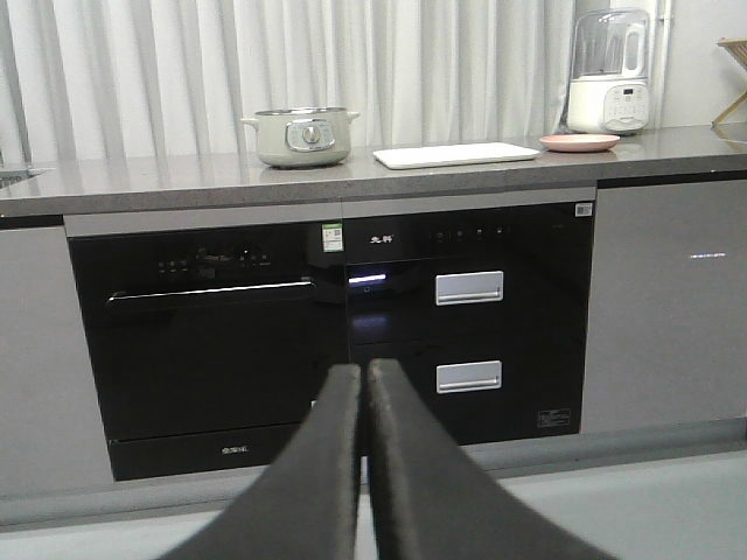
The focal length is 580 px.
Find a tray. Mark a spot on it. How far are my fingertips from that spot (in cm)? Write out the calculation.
Where the fingertips would meet: at (360, 399), depth ≈ 12.0 cm
Tray: at (455, 155), depth ≈ 146.0 cm
Forward = object depth − fingertip depth = 146.0 − 12.0 = 134.0 cm
Right of the fingertips ≈ 24.4 cm
Down from the fingertips ≈ -28.1 cm
Straight-line distance = √(forward² + right² + down²) = √(134.0² + 24.4² + (-28.1)²) = 139.1 cm
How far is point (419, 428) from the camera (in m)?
0.091
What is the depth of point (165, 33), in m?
1.727
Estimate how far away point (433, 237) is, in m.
1.339
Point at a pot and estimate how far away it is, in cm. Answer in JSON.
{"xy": [300, 137], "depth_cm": 137.2}
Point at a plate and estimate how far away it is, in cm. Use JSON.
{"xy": [580, 142], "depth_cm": 144.4}
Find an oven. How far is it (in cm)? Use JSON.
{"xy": [204, 338], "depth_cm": 134.5}
